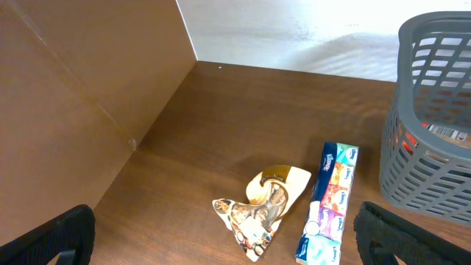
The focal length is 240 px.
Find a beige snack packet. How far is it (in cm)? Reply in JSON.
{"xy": [275, 188], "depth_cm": 51.8}
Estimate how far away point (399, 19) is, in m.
0.560
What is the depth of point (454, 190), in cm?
33.7
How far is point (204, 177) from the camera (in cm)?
61.8
